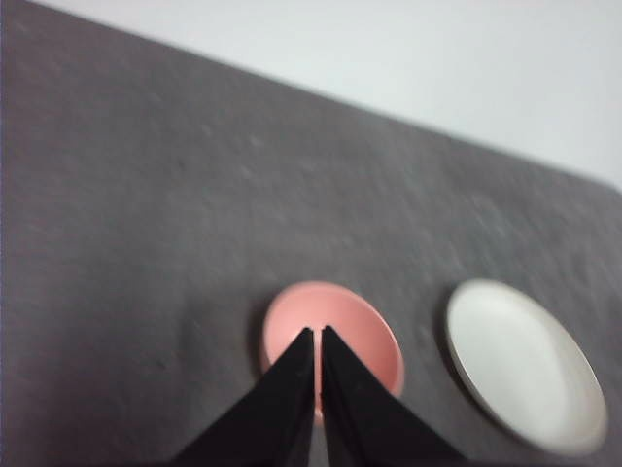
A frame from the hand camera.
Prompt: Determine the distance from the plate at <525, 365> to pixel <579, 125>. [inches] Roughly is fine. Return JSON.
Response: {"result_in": 24}

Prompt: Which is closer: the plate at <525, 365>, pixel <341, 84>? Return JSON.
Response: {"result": "plate at <525, 365>"}

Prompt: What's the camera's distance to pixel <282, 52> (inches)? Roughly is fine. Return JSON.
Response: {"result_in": 28}

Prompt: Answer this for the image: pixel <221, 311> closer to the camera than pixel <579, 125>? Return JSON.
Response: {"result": true}

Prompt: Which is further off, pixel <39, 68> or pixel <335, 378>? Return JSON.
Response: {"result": "pixel <39, 68>"}

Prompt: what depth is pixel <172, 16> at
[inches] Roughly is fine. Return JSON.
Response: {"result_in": 25}

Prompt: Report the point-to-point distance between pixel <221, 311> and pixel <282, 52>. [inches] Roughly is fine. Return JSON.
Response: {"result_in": 19}

